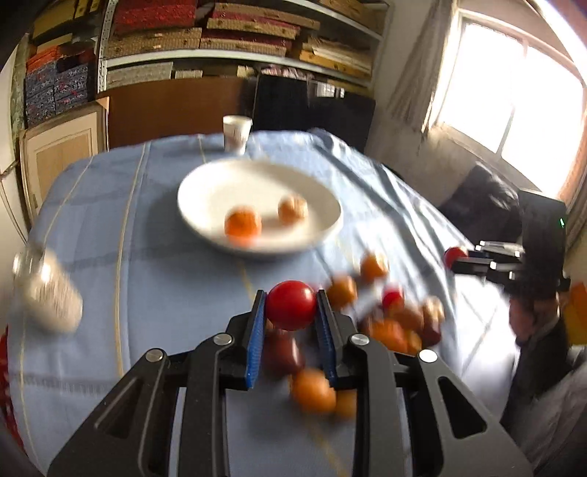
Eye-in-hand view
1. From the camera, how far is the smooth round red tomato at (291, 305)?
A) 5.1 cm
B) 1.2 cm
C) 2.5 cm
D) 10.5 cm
D
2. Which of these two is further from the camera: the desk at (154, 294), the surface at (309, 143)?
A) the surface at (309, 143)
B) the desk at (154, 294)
A
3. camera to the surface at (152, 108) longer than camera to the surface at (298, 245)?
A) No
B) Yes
B
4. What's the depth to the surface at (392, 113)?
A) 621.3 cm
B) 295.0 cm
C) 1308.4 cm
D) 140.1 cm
D
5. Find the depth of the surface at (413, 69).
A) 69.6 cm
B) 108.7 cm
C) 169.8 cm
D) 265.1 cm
B
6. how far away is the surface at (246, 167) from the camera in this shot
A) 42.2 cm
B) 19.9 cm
A
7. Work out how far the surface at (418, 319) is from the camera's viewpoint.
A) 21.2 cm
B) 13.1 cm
A
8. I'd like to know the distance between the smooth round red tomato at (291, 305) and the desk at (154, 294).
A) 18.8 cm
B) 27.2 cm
A
